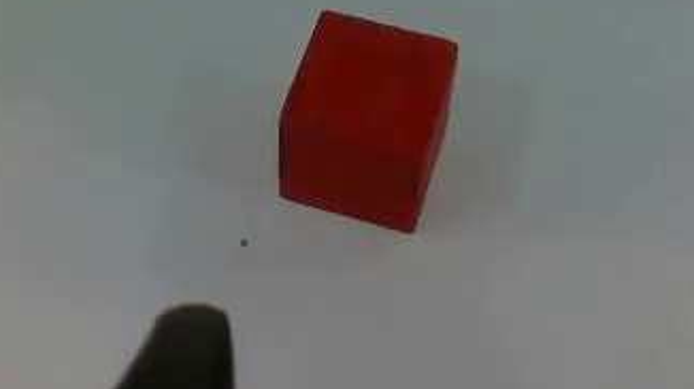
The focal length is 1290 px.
the red block, width
(in cm) Format: JSON
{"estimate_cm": 5.2}
